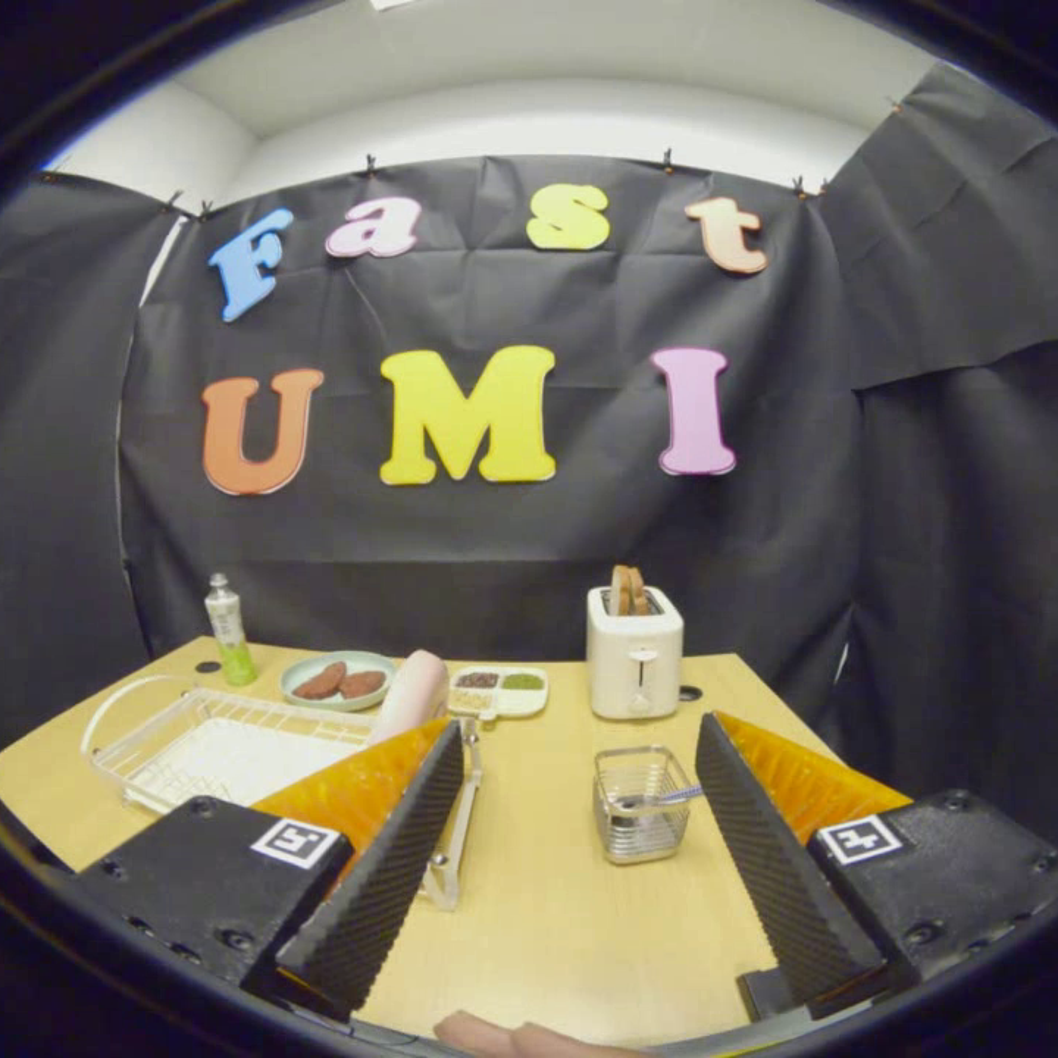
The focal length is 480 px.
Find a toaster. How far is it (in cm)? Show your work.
Location: (637, 644)
Edges: (587, 653), (681, 653)
Span in the image = 681 − 587 = 94 px
Real span ≈ 12.5 cm
Depth = focal length × real span ÷ span in the image = 480 × 12.5 ÷ 94 = 63.8 cm
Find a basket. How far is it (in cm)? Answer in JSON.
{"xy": [637, 773], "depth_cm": 39.8}
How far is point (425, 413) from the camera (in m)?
0.868
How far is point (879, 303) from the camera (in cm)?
74.3
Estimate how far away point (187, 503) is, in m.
0.790
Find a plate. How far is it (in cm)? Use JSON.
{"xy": [363, 663], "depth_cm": 76.1}
